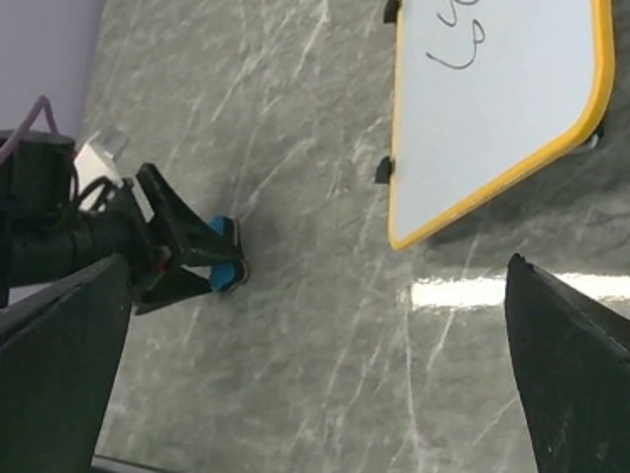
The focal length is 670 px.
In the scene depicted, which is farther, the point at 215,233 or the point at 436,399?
the point at 215,233

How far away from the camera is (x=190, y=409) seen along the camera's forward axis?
66.5 centimetres

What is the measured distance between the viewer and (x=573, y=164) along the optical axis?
442 millimetres

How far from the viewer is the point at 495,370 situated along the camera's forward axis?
45.2cm

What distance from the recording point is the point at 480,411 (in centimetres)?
45.5

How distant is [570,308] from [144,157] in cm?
76.9

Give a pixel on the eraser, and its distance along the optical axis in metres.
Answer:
(222, 272), 0.633 metres

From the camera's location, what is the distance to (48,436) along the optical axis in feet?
0.369

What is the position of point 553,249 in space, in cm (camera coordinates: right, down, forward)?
(16.0, 0.8, 44.1)

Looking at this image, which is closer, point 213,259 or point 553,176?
point 553,176

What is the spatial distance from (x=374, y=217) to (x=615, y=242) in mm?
199

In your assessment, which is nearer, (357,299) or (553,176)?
(553,176)

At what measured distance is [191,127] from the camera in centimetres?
76.8

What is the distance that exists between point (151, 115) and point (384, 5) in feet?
1.202

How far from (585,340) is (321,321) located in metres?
0.476

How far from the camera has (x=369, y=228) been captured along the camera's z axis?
0.554m

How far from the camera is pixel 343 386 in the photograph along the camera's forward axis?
0.540 metres

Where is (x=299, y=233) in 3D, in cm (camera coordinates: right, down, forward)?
(-1.4, -0.3, 61.0)
